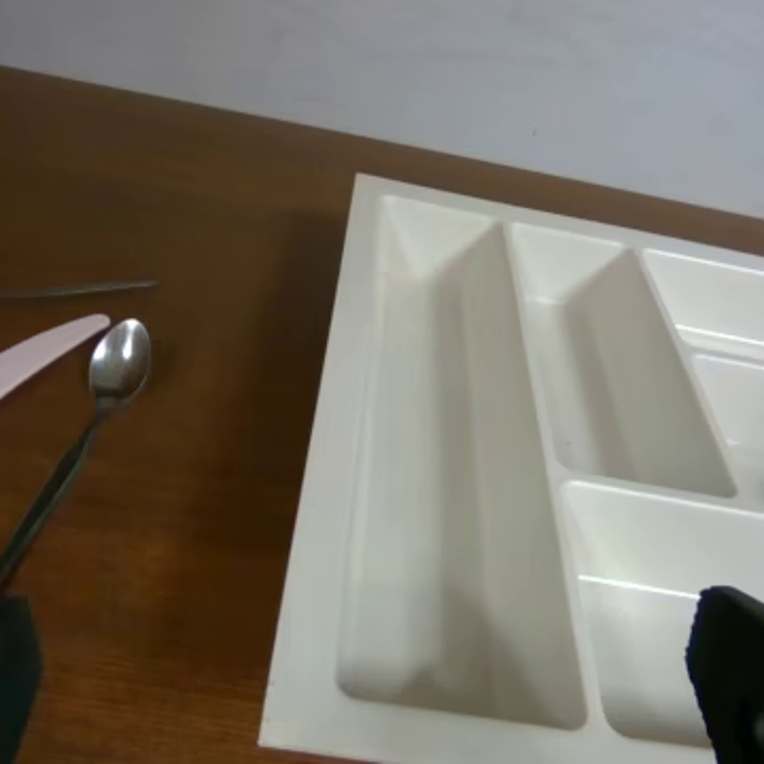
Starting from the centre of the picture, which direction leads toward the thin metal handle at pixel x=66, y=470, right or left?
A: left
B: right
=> A
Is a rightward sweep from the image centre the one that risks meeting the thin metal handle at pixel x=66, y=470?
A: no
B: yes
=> A
